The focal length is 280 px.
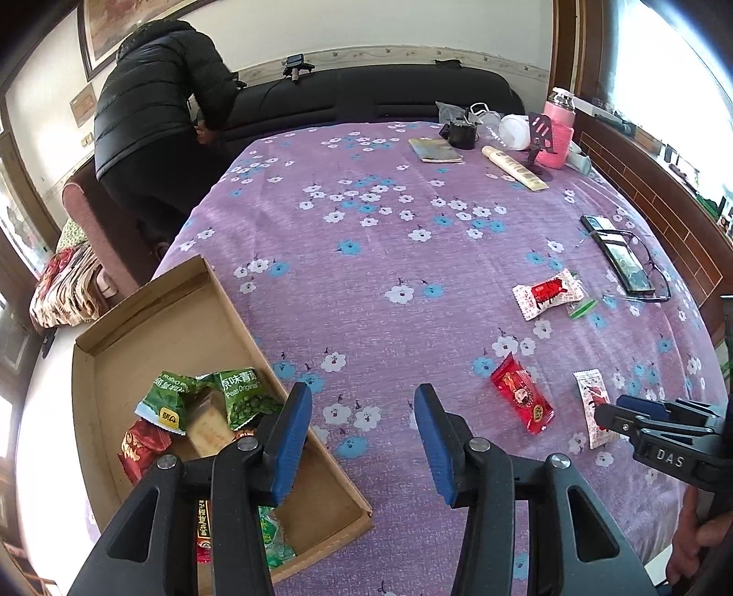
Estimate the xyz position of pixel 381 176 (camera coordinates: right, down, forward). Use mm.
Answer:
(30, -219, 403)

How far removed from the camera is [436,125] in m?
0.550

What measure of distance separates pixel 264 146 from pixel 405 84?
40.05 inches

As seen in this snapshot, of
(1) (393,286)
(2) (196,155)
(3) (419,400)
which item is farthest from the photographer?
(2) (196,155)

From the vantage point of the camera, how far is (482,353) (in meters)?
0.225

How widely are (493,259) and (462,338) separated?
115 mm

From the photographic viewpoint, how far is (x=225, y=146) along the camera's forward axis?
119.2cm

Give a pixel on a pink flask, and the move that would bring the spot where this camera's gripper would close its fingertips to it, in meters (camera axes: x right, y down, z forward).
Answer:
(558, 128), offset (0.381, -0.398, 0.222)

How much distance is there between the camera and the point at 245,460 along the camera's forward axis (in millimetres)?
66

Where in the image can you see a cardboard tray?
(106, 366)

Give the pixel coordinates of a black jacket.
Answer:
(155, 96)

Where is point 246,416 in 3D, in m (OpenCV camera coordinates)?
(-0.082, 0.071, 0.177)

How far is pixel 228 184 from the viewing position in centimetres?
43.5

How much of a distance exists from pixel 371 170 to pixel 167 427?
1.450ft

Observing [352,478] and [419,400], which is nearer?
[419,400]

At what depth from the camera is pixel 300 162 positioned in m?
0.465

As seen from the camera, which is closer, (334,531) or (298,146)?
(334,531)

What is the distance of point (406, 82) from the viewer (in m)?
1.031

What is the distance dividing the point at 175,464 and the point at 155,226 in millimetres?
1400

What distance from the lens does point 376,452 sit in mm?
185
